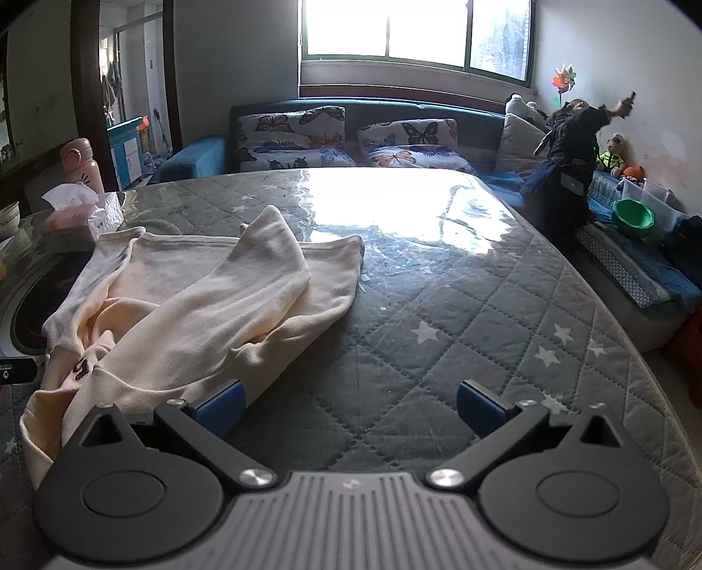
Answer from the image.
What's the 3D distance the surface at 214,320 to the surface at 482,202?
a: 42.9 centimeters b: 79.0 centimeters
a
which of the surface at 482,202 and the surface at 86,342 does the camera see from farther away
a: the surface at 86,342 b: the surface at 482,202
b
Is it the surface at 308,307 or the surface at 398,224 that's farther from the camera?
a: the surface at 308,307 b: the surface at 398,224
b
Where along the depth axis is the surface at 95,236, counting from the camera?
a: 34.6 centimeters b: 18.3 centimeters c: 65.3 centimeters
a
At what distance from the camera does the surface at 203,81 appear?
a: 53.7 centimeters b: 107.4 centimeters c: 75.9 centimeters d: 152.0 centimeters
d
